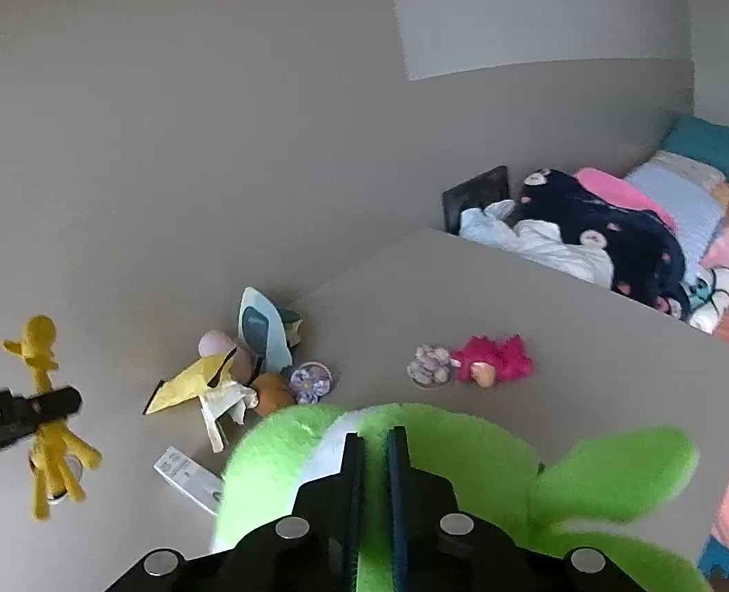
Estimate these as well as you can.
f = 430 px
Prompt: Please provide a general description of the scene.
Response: A black gripper is positioned at a large bright green plush item on a grey surface, with various small toys and other objects nearby. A yellow figure is beside another dark gripper-like part at the left. Bedding and pillows in assorted colours are piled in the background at the right.

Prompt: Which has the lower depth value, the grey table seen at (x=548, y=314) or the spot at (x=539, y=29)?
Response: The grey table seen at (x=548, y=314).

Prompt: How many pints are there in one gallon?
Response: There are eight pints in one gallon.

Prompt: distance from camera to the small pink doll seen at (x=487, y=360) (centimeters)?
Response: 33.0 cm.

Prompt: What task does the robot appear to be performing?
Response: Picking up plush toys

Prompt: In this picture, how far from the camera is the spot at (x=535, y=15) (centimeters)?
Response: 63.4 cm.

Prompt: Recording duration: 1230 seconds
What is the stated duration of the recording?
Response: The stated duration of the recording is 1230 seconds.

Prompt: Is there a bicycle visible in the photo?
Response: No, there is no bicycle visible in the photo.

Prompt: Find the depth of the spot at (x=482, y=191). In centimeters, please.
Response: 67.3 cm.

